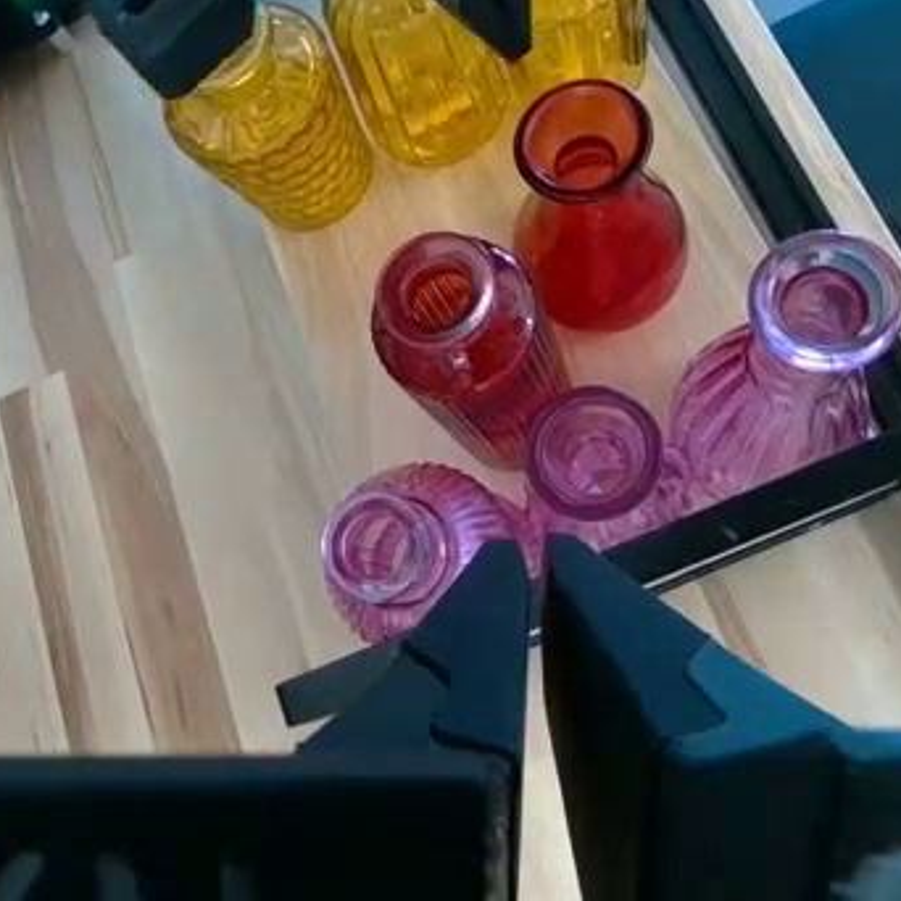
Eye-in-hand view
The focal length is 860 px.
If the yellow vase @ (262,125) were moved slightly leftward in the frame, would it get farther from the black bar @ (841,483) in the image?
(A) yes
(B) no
A
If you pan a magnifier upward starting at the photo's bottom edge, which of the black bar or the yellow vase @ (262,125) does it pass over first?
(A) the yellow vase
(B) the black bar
B
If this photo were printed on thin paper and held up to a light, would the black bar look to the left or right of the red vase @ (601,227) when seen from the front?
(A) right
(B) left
A
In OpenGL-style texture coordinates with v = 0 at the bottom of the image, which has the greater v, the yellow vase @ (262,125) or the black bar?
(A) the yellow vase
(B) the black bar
A
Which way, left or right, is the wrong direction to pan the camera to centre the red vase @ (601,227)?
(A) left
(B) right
A
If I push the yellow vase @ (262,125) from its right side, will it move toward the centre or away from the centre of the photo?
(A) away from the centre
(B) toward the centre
A
